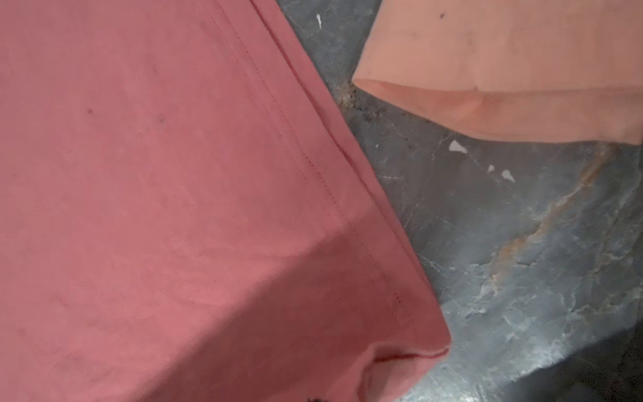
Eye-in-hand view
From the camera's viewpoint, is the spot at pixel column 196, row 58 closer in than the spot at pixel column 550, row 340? no
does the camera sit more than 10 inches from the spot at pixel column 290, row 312 no
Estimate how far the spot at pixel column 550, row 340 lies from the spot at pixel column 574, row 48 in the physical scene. Approximately 4.4 inches.
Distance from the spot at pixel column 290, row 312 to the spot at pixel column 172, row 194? About 3.3 inches, straight-line.
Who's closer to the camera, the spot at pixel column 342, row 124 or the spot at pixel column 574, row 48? The spot at pixel column 574, row 48, I think.
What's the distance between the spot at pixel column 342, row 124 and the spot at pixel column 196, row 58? Straight line: 3.2 inches.
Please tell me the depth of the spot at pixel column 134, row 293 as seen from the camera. About 7.7 inches.
